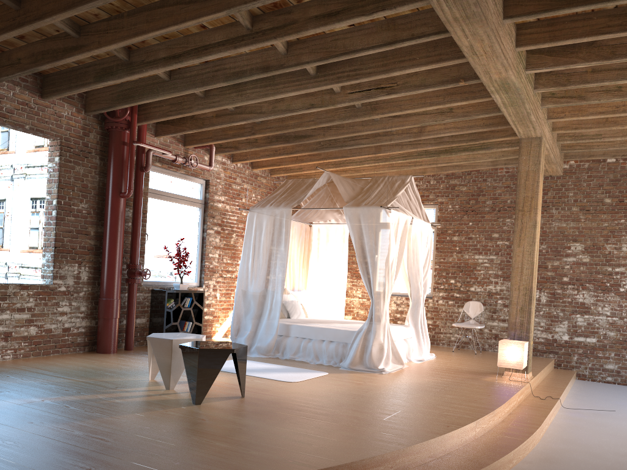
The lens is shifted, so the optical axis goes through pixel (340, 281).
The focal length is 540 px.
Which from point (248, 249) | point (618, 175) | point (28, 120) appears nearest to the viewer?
point (28, 120)

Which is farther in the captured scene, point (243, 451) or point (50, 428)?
point (50, 428)

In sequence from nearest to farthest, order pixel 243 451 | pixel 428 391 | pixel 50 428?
pixel 243 451
pixel 50 428
pixel 428 391

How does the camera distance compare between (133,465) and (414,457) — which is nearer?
(133,465)

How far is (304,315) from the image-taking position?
8527mm

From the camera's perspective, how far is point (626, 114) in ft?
22.0

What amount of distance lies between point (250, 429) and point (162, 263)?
197 inches

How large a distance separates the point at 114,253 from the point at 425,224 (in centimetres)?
440

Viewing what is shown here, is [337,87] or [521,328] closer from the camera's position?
[337,87]

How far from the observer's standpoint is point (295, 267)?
911 cm

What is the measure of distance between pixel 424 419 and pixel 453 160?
6019mm

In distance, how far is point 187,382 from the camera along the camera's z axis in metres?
5.58

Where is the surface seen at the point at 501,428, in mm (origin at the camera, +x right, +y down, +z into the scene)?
(1519, 1378, 5082)

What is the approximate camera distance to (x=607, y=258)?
8.89 meters

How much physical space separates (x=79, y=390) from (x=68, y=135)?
3.49 metres

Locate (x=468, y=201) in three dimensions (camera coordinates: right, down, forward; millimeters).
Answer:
(2355, -1492, 9985)

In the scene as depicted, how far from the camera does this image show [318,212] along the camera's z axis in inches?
355

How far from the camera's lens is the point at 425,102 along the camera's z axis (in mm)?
6657

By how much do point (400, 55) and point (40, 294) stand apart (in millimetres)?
5007

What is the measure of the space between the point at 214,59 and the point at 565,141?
5227 mm

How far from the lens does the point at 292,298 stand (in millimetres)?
8680

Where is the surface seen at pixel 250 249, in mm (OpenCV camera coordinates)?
(-1310, -468, 7826)

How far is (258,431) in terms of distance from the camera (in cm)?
398
